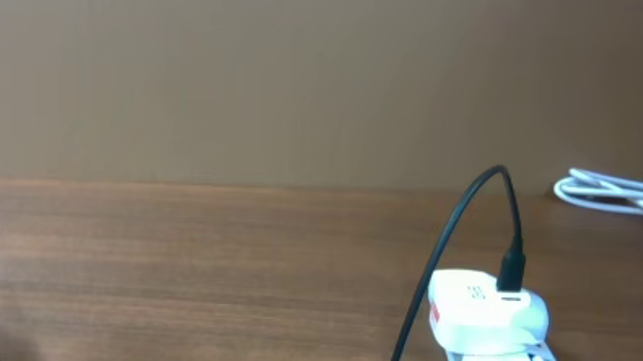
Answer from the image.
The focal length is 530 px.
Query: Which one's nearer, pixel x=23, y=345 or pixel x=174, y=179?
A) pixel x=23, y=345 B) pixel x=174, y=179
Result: A)
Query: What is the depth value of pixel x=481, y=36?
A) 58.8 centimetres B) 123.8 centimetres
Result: A)
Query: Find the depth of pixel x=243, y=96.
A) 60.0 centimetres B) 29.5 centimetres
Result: A)
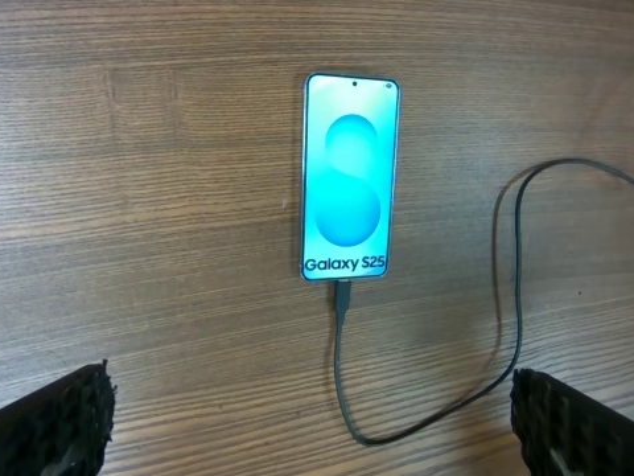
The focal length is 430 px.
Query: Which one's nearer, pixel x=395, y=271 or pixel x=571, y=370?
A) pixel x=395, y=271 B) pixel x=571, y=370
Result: A)
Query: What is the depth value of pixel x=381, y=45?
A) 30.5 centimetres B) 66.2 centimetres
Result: A)
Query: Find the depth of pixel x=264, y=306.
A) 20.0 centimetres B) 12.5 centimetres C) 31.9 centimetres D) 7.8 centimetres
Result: C)
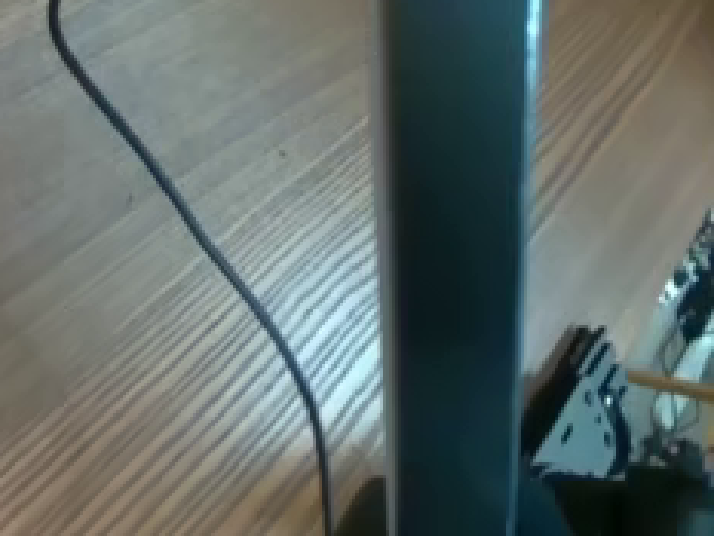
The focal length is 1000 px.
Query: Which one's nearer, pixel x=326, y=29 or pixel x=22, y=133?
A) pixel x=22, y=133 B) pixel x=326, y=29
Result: A)
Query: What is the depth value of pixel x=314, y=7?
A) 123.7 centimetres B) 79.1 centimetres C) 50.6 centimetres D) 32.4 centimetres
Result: C)
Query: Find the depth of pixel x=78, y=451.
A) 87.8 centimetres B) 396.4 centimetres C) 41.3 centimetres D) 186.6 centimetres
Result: C)
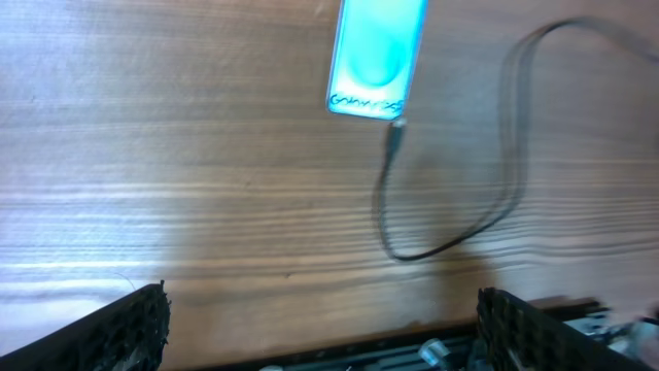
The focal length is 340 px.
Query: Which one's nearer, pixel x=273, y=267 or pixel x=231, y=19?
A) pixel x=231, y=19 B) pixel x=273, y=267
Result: A)
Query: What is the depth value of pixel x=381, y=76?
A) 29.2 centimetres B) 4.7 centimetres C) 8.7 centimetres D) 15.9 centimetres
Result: A)
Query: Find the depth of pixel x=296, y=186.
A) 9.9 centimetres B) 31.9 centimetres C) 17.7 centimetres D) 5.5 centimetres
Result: B)
